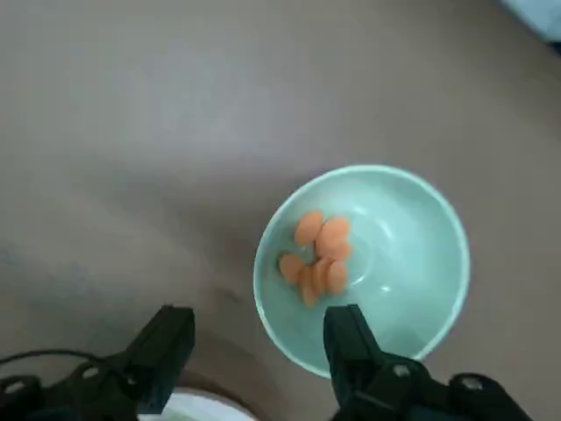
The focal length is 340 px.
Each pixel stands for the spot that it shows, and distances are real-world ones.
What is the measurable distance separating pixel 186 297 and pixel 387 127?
0.181 meters

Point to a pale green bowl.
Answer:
(365, 262)

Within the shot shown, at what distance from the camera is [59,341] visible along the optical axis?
0.735 feet

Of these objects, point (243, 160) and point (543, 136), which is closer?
point (243, 160)

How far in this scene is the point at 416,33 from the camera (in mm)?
228

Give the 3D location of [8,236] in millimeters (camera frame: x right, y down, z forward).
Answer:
(-175, 14, 214)

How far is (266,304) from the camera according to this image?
0.684 ft

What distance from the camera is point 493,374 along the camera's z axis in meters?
0.264

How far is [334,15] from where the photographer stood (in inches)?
8.70

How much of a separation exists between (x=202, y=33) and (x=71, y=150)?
0.111 m

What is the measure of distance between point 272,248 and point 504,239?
0.176m

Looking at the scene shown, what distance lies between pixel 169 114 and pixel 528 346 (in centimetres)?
31.8

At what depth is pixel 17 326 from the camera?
0.220m

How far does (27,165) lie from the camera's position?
0.210m

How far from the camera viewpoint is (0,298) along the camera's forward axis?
0.713ft

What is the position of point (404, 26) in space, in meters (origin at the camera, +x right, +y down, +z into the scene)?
(0.082, -0.126, 0.227)
